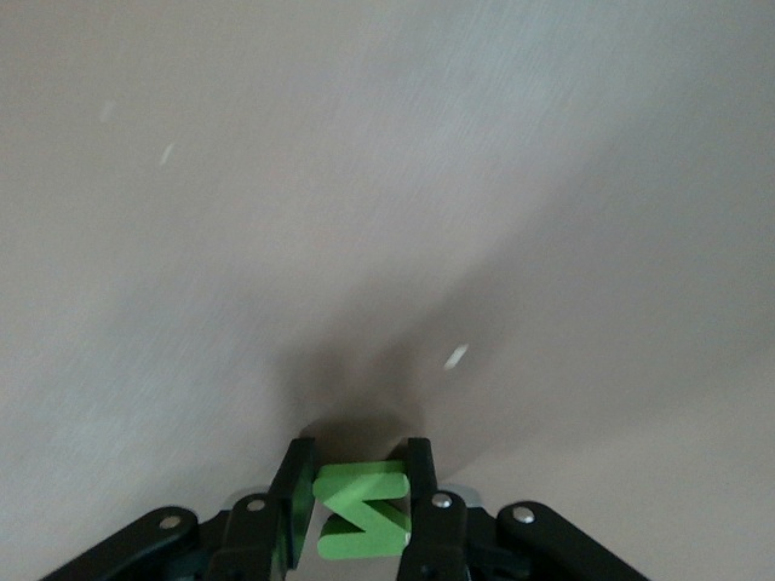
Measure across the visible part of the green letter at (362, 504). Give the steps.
True size ≈ 3.2 cm
Endpoints: (359, 463), (366, 557)
Size in the image = √((366 - 359)² + (557 - 463)²) = 94 px
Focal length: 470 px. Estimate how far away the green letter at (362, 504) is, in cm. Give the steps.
Distance from the camera = focal length · true size / size in the image = 470 · 3.2 / 94 = 16.0 cm
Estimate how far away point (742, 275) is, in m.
0.151
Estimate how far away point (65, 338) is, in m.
0.153
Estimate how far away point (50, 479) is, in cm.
16.0
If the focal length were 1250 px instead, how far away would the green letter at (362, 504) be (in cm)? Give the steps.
Distance from the camera = focal length · true size / size in the image = 1250 · 3.2 / 94 = 42.6 cm
